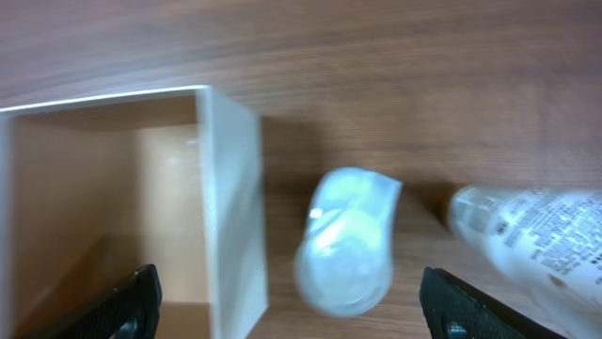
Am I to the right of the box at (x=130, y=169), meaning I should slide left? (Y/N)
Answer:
Y
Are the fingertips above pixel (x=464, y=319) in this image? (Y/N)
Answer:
Y
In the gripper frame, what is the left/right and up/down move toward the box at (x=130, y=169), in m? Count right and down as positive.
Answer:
[-0.179, 0.064]
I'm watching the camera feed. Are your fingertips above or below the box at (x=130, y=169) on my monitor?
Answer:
below
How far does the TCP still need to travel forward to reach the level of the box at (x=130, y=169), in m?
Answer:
0.218
